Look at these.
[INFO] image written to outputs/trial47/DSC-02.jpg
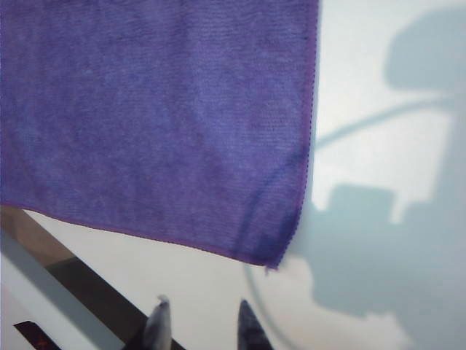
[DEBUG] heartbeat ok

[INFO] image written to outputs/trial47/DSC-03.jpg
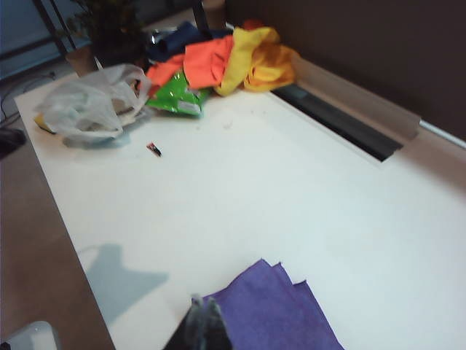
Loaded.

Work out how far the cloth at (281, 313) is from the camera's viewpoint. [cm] 46.4 cm.
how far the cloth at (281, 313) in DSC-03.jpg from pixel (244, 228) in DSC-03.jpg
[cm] 16.5 cm.
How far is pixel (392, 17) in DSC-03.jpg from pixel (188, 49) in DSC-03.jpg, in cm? 48.7 cm.
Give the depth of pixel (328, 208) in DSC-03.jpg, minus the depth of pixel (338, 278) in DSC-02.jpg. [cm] 43.0 cm.
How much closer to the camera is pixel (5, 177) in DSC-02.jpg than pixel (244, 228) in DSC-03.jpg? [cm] 31.9 cm.
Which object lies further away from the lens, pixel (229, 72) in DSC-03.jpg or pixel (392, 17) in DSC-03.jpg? Pixel (229, 72) in DSC-03.jpg.
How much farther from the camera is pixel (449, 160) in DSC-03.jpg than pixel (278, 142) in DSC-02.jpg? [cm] 46.6 cm.
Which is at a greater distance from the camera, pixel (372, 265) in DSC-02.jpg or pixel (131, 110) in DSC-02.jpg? Pixel (131, 110) in DSC-02.jpg.
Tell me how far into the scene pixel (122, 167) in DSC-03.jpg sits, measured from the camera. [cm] 73.8 cm.
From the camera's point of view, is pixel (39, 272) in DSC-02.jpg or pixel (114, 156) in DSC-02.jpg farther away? Pixel (39, 272) in DSC-02.jpg.
